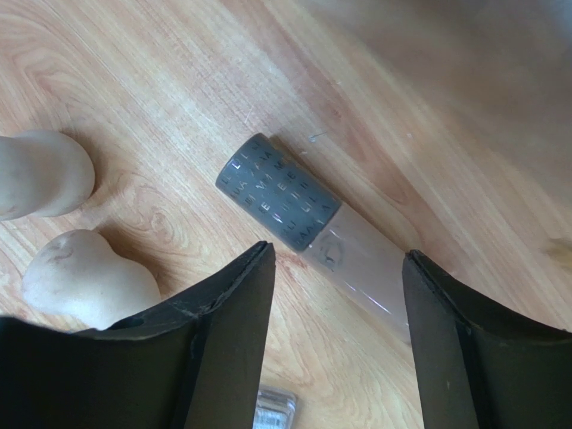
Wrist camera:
1. if the hand moves 0.5 inches straight ahead, does it still fall short of the grey cap
True or false?
true
2. How far across, left or right, is the sponges from the jaws? Use a full sentence.
Relative to the jaws, the side-to-side position of the sponges is 4.7 inches left.
3. Quick one: is the grey cap leftward of the tool tip? True or false?
true
4. Along the direction of approach, how far does the sponges lie ahead of the tips? Use a full sentence.
Along where the gripper points, the separation between its tips and the sponges is 0.8 inches.
